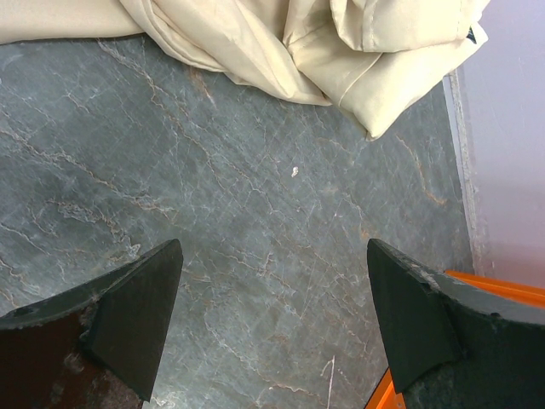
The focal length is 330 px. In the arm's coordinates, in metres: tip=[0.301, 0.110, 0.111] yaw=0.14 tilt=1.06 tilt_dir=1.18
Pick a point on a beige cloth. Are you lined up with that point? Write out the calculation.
Beige cloth: pixel (368, 57)
Spot straight below the gripper: (172, 229)
Error right in the picture ≈ 0.109 m
Error up in the picture ≈ 0.120 m
Picture right, in the arm's axes = (cos(yaw), sin(yaw)) = (cos(0.14), sin(0.14)) = (0.990, 0.140)
Picture up, in the arm's axes = (-sin(yaw), cos(yaw)) = (-0.140, 0.990)
Move = error right * picture right + error up * picture up = 0.109 * (0.990, 0.140) + 0.120 * (-0.140, 0.990) = (0.091, 0.134) m
New position = tip + move = (0.301, 0.110) + (0.091, 0.134) = (0.392, 0.244) m
Length of the move = sqrt(0.091^2 + 0.134^2) = 0.162 m
Lined up (within 0.02 m)? 0.162 >= 0.02, so no
